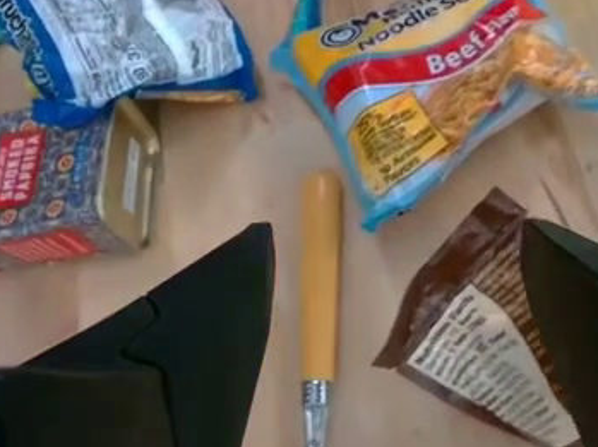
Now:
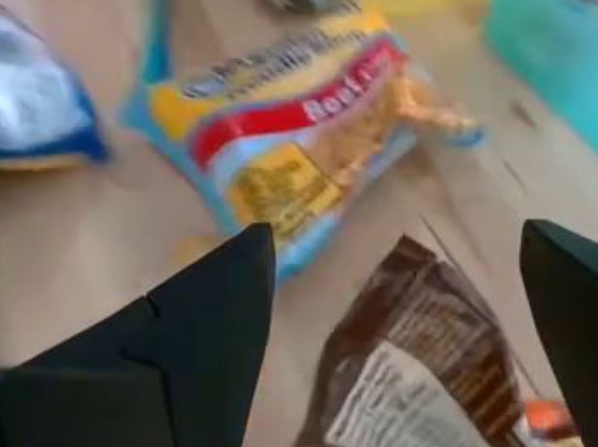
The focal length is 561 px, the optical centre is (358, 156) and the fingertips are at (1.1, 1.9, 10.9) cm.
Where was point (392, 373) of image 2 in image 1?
[476, 316]
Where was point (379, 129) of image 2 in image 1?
[494, 85]
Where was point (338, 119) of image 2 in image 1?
[457, 73]
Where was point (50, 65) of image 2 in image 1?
[219, 14]
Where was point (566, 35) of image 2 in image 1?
out of view
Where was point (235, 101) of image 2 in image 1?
[364, 52]
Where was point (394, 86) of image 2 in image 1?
[517, 43]
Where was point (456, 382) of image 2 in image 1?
[534, 334]
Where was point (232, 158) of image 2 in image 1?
[356, 104]
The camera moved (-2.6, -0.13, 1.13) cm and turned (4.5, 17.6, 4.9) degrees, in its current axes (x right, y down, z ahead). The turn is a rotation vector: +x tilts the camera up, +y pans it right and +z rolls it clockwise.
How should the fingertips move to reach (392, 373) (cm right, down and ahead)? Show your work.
In image 1: (476, 316)
Lens distortion: small
With the camera's turn undone = (476, 316) rotated by (-4.5, -17.6, -4.9) degrees = (318, 358)
Disparity in x = 318 − 392 = -74 px
Pixels from centre = 318 − 358 = -40 px
Depth = (focal length × move right − pixels from centre × move ahead) ÷ disparity = (561 × (-2.6) − (-40) × 1.13) ÷ (-74) = (-1458.6 − (-45.2)) ÷ (-74) = -1413.4 ÷ (-74) = 19.1 cm
Right of the camera = (x − centre x) × depth ÷ focal length = (392 − 358) × 19.1 ÷ 561 = 1.2 cm
Down from the camera = (y − centre y) × depth ÷ focal length = (373 − 156) × 19.1 ÷ 561 = 7.4 cm
Offset = (right, down, depth) − fingertips = (1.2, 7.4, 19.1) − (1.1, 1.9, 10.9) = (0.1, 5.5, 8.2) cm
Between the fingers? no
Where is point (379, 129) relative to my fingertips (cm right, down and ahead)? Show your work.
In image 1: (494, 85)
Lens distortion: small
With the camera's turn undone = (494, 85) rotated by (-4.5, -17.6, -4.9) degrees = (314, 127)
Disparity in x = 314 − 379 = -65 px
Pixels from centre = 314 − 358 = -44 px
Depth = (focal length × move right − pixels from centre × move ahead) ÷ disparity = (561 × (-2.6) − (-44) × 1.13) ÷ (-65) = (-1458.6 − (-49.72)) ÷ (-65) = -1408.88 ÷ (-65) = 21.7 cm
Right of the camera = (x − centre x) × depth ÷ focal length = (379 − 358) × 21.7 ÷ 561 = 0.8 cm
Down from the camera = (y − centre y) × depth ÷ focal length = (129 − 156) × 21.7 ÷ 561 = -1.0 cm
Offset = (right, down, depth) − fingertips = (0.8, -1.0, 21.7) − (1.1, 1.9, 10.9) = (-0.3, -2.9, 10.8) cm
Between the fingers? no
